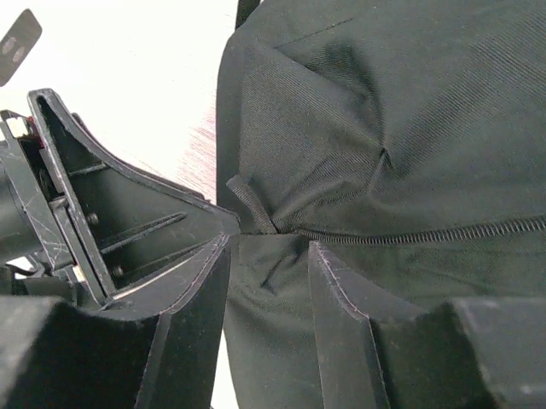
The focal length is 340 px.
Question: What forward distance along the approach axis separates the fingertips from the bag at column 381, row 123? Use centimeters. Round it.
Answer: 8 cm

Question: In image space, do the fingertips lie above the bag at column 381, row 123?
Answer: no

